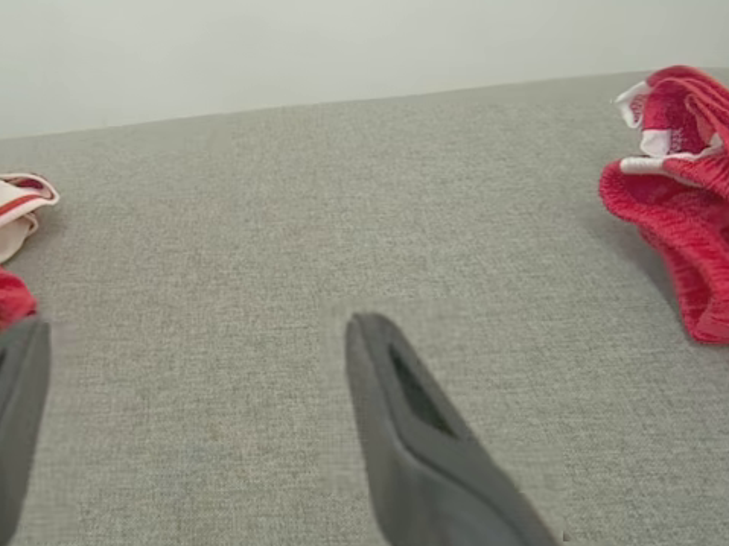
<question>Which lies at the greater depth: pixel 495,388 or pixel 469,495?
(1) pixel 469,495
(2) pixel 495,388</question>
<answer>2</answer>
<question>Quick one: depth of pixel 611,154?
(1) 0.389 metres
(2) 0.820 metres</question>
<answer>1</answer>
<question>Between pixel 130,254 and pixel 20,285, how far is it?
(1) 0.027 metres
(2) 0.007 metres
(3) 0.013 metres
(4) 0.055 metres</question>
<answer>4</answer>
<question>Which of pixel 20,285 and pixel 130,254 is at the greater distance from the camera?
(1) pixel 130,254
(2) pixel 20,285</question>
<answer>1</answer>
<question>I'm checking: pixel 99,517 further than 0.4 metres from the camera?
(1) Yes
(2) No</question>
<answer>2</answer>
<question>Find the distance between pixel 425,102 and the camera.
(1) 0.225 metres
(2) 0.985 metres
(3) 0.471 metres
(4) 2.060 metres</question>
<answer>3</answer>
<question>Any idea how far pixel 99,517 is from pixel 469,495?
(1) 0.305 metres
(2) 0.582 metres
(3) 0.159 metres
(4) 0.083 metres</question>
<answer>3</answer>
